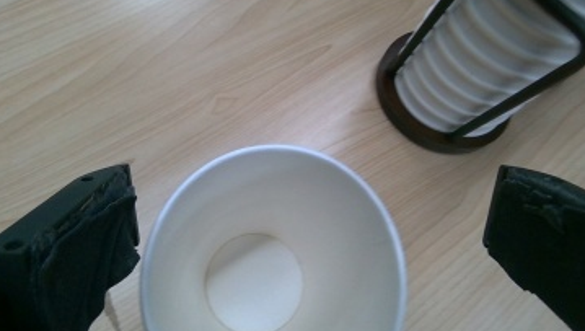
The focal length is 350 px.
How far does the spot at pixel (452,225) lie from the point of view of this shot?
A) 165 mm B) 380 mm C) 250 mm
C)

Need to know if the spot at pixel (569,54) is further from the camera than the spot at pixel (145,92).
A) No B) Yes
A)

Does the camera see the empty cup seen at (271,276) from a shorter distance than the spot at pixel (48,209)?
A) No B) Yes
A)

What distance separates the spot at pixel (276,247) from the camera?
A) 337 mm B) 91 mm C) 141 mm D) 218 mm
D)

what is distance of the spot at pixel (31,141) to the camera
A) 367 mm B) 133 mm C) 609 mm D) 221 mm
D)

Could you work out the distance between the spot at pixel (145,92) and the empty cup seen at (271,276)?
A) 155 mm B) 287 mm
A)

